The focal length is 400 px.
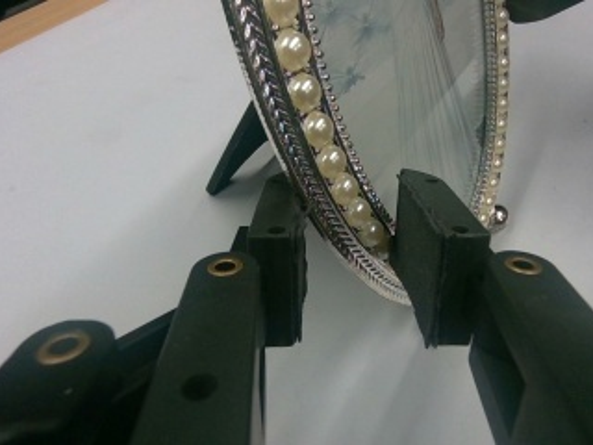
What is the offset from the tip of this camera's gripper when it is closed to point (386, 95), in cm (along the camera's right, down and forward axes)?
(1.2, -3.0, 0.0)

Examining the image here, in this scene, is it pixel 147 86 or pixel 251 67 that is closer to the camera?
pixel 251 67

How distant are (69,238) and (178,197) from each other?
51 mm

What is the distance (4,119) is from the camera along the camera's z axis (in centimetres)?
25.6

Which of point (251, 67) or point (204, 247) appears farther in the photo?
point (204, 247)

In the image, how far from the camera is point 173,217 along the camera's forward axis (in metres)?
0.195

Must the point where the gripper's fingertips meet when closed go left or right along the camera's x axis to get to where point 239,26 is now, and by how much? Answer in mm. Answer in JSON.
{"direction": "left", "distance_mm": 24}

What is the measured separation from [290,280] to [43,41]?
1.120ft

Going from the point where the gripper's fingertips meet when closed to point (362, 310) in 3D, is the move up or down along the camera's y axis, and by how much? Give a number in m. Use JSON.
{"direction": "down", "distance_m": 0.039}

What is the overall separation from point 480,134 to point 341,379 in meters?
0.108

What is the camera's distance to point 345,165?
0.298 feet

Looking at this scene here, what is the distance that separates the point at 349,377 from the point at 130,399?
93 millimetres

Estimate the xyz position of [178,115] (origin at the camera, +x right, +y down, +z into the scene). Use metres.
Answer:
(-0.070, -0.064, 0.249)

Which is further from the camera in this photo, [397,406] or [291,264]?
[397,406]

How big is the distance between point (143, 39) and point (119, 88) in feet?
0.216

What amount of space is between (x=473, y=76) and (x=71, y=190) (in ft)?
0.643

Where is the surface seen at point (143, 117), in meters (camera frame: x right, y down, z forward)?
(-0.091, -0.063, 0.249)

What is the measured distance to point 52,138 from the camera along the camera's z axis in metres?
0.242

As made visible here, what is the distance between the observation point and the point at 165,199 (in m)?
0.204

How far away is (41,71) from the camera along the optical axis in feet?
0.958

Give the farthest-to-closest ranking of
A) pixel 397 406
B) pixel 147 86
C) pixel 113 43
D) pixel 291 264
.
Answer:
pixel 113 43 > pixel 147 86 > pixel 397 406 > pixel 291 264

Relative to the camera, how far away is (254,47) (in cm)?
8.2

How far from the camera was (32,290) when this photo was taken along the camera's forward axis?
0.175 meters

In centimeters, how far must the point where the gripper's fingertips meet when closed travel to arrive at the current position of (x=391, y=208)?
1.6

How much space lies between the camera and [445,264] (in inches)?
3.01

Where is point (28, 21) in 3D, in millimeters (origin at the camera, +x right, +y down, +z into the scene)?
(-225, -170, 356)

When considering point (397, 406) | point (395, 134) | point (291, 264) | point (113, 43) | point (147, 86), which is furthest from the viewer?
point (113, 43)
